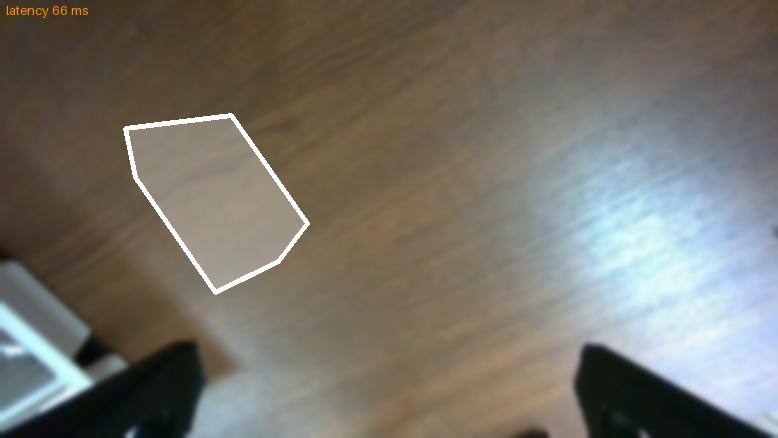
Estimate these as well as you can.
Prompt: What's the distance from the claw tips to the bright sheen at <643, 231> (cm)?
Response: Straight-line range from the fingertips to the bright sheen at <643, 231>: 23.4 cm.

